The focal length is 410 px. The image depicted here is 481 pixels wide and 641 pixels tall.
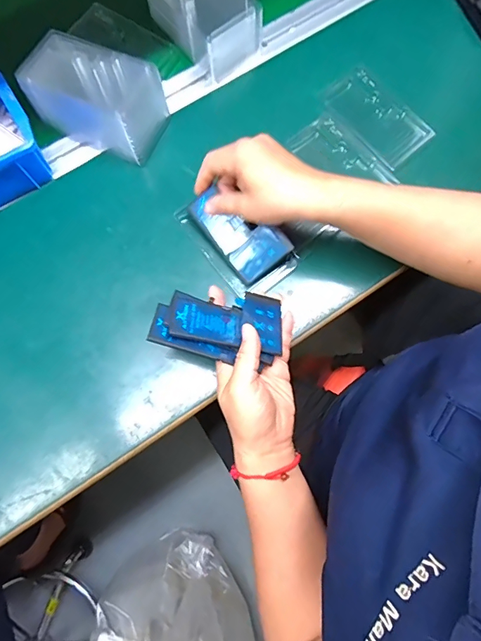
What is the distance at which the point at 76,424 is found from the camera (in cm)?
40.1

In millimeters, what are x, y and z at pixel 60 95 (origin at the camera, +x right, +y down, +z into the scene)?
(-185, -232, 424)

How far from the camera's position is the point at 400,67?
1.593 feet

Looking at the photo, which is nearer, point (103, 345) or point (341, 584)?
point (341, 584)

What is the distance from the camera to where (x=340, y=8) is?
1.699ft

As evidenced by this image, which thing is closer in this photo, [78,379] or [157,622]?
[78,379]

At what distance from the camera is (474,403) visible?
24.6 centimetres

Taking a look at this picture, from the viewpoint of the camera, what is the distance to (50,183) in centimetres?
45.1

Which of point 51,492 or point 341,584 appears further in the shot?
point 51,492

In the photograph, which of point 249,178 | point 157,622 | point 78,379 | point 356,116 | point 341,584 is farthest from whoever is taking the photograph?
point 157,622

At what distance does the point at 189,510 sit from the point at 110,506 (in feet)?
0.636

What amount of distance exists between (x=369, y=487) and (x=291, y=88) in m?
0.433

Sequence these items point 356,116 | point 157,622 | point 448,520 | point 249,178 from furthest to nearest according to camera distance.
1. point 157,622
2. point 356,116
3. point 249,178
4. point 448,520

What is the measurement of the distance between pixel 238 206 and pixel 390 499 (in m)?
0.267

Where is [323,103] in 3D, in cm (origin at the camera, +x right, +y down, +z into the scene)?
(9.6, -25.1, 47.5)

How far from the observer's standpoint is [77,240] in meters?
0.440

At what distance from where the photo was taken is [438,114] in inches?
19.46

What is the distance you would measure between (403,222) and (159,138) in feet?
0.929

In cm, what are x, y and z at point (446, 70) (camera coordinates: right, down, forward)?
(24.8, -30.0, 49.3)

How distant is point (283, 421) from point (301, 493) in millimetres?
67

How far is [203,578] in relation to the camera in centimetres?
87.1

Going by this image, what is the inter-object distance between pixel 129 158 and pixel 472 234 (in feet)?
1.160

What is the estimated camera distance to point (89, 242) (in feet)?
1.441
